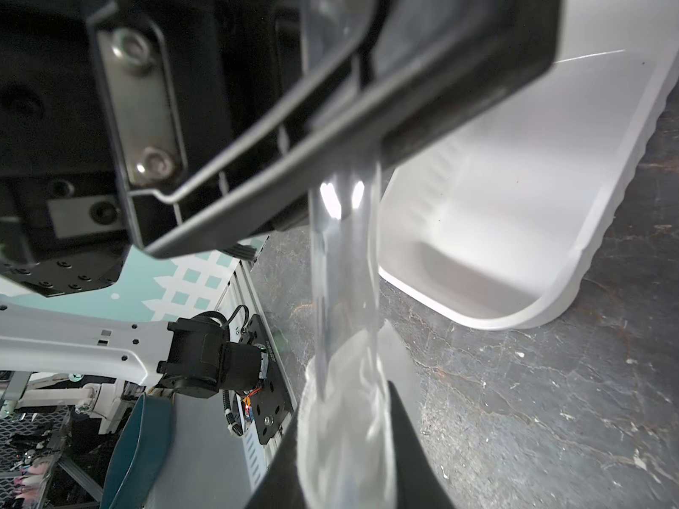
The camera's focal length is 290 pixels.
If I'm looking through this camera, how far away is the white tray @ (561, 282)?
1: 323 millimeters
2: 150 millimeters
2

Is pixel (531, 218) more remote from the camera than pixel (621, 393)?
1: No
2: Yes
2

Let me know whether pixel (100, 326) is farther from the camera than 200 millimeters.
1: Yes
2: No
1

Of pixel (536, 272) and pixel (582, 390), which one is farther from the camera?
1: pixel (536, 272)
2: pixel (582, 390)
1

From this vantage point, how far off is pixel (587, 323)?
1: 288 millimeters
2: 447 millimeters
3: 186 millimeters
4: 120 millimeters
3

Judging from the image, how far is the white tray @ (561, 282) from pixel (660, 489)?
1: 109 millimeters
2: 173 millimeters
1

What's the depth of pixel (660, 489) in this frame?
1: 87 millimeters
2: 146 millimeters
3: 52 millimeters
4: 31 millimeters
2

